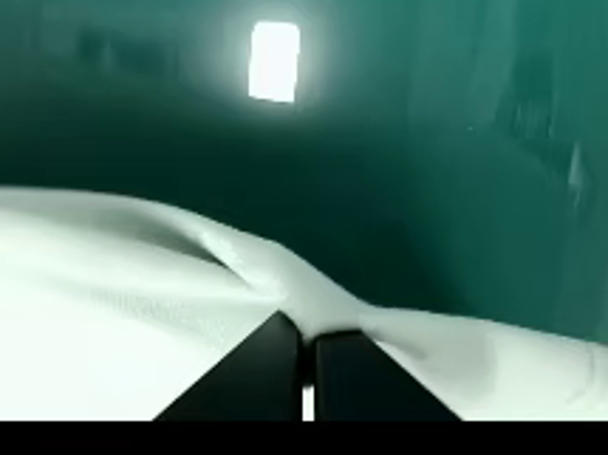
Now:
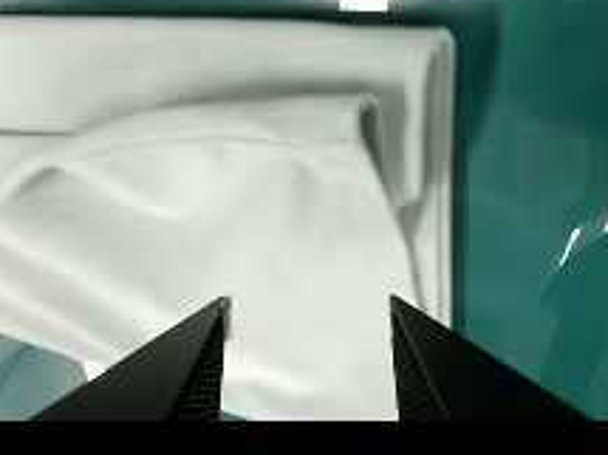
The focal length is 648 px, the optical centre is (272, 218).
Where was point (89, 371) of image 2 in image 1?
[148, 397]
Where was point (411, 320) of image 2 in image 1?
on the gripper
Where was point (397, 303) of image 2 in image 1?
on the gripper
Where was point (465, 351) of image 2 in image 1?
on the gripper
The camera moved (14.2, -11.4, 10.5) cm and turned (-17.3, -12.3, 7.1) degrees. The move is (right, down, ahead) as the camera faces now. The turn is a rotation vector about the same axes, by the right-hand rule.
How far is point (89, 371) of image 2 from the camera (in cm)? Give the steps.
In image 1: (148, 397)
Lens distortion: small
With the camera's turn undone = (148, 397) rotated by (17.3, 12.3, -7.1) degrees = (301, 200)
Disparity in x = 301 - 89 = 212 px
Pixels from centre = 301 - 272 = 29 px
Depth = (focal length * move right - pixels from centre * move ahead) / disparity = (648 * 14.2 - 29 * 10.5) / 212 = (9201.6 - 304.5) / 212 = 8897.1 / 212 = 42.0 cm
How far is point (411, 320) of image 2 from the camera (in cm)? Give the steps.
In image 1: it moves with the camera, so can't triangulate
Depth ~ 14.7 cm
